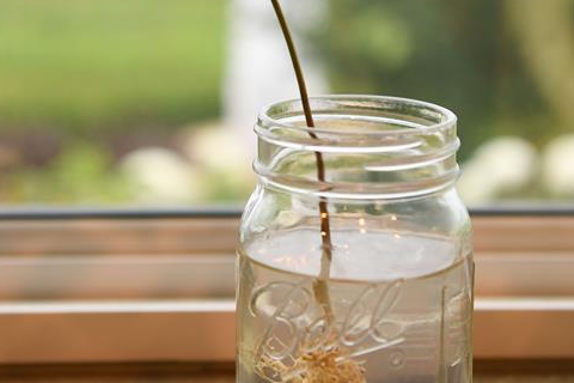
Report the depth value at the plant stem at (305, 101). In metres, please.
0.521 metres
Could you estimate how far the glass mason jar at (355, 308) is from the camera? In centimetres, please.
50.9 centimetres
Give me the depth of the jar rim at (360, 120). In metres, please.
0.564 metres
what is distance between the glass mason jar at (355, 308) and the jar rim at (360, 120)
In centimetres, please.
8.0 centimetres
